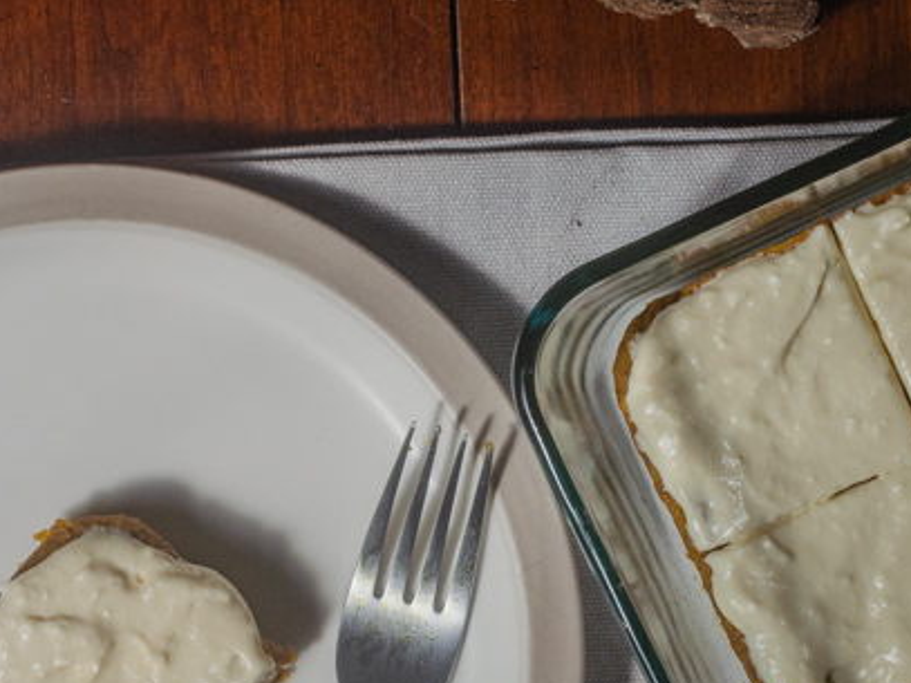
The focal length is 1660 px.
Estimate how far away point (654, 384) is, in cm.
32.8
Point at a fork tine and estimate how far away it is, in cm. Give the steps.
Location: (412, 525)
Endpoints: (395, 596), (437, 426)
Apparent size = √((437 - 395)² + (596 - 426)²) = 175 px
Physical size ≈ 3.7 cm
Depth = focal length × physical size / apparent size = 1660 × 3.7 / 175 = 35.1 cm
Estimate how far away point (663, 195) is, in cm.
36.5
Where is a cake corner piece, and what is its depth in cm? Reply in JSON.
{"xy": [113, 663], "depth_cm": 34.1}
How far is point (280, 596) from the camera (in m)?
0.36
